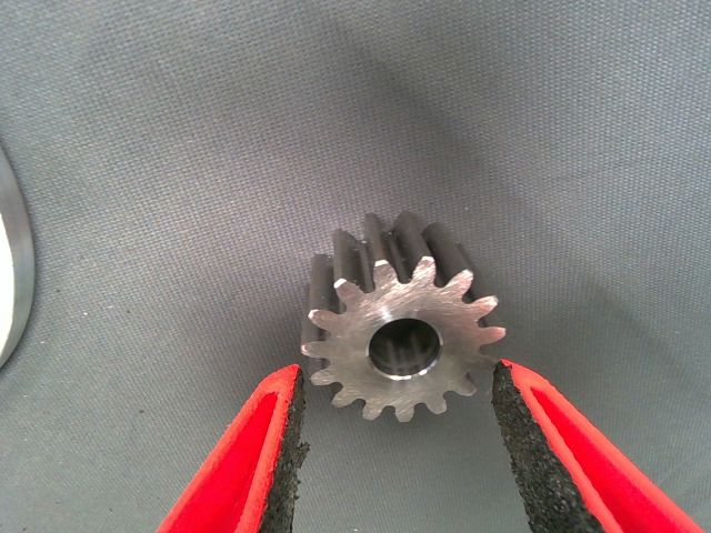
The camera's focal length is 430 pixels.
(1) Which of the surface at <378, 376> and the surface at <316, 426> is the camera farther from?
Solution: the surface at <316, 426>
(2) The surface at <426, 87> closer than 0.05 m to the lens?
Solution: no
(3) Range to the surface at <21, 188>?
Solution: 0.09 m
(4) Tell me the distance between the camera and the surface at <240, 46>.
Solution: 0.08 m
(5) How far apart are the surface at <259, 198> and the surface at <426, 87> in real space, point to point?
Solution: 0.04 m
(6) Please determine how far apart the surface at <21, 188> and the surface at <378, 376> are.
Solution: 0.09 m
